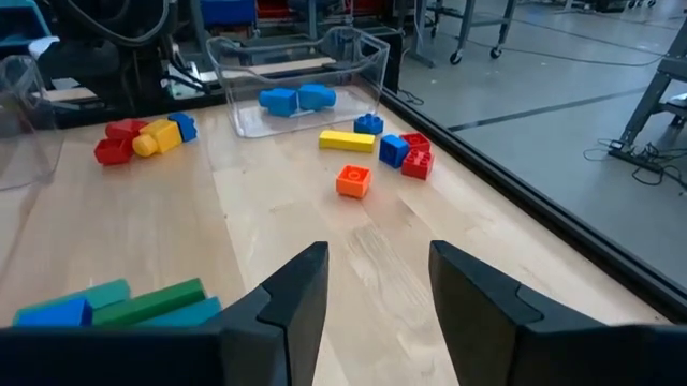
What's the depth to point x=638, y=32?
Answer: 4334 mm
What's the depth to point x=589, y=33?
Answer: 4323 mm
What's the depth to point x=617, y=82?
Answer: 3228 mm
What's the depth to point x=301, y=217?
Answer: 369 mm
